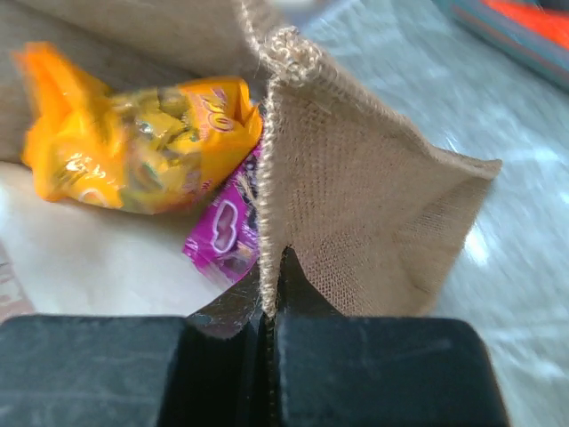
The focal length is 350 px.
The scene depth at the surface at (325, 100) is 8.9 cm.
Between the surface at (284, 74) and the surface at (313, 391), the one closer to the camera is the surface at (313, 391).
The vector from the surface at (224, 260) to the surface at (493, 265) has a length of 21.8 cm.
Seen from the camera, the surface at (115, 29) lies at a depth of 25.7 cm.
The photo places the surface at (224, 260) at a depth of 26.2 cm.
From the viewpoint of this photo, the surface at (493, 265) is 28.5 cm away.
